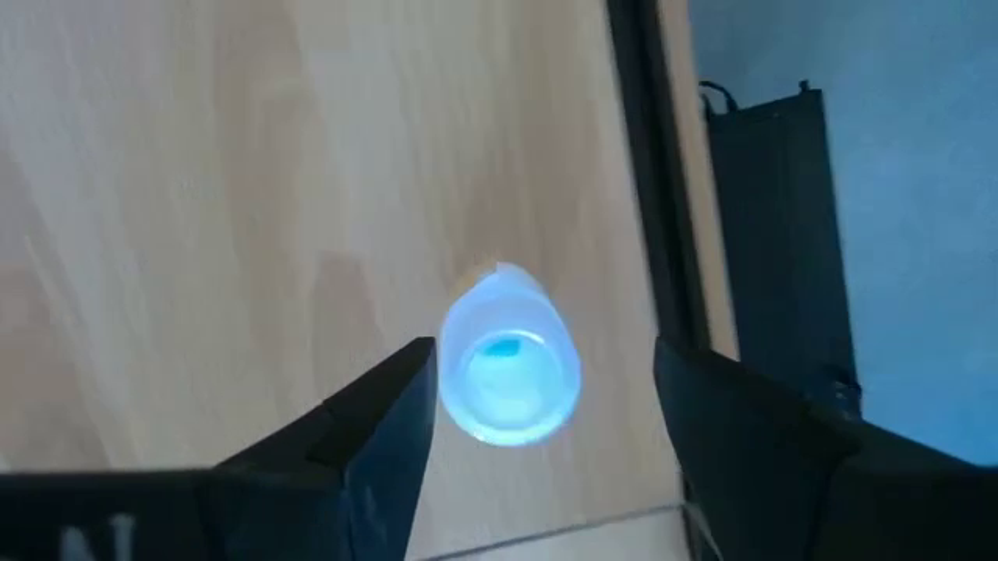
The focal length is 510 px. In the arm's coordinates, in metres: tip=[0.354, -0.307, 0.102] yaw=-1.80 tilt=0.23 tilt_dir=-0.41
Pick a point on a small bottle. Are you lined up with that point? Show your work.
Small bottle: pixel (507, 356)
Going straight down, the gripper lands at: (545, 358)
Gap right in the picture ≈ -0.008 m
Gap up in the picture ≈ -0.001 m
Picture right, in the arm's axes = (cos(yaw), sin(yaw)) = (cos(-1.80), sin(-1.80)) = (-0.227, -0.974)
Picture up, in the arm's axes = (-sin(yaw), cos(yaw)) = (0.974, -0.227)
Move = gap right × picture right + gap up × picture up = -0.008 × (-0.227, -0.974) + (-0.001) × (0.974, -0.227) = (0.001, 0.008) m
Target = tip + move = (0.354, -0.307) + (0.001, 0.008) = (0.355, -0.299) m
Distance to move = √(0.001² + 0.008²) = 0.008 m
Lined up (within 0.02 m)? 0.008 < 0.02, so yes
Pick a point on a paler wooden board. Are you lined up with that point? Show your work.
Paler wooden board: pixel (278, 158)
Going straight down, the gripper lands at: (545, 358)
Gap right in the picture ≈ -0.077 m
Gap up in the picture ≈ 0.048 m
Picture right, in the arm's axes = (cos(yaw), sin(yaw)) = (cos(-1.80), sin(-1.80)) = (-0.227, -0.974)
Picture up, in the arm's axes = (-sin(yaw), cos(yaw)) = (0.974, -0.227)
Move = gap right × picture right + gap up × picture up = -0.077 × (-0.227, -0.974) + 0.048 × (0.974, -0.227) = (0.064, 0.064) m
Target = tip + move = (0.354, -0.307) + (0.064, 0.064) = (0.418, -0.243) m
Distance to move = √(0.064² + 0.064²) = 0.091 m
Lined up (within 0.02 m)? 0.091 ≥ 0.02, so no
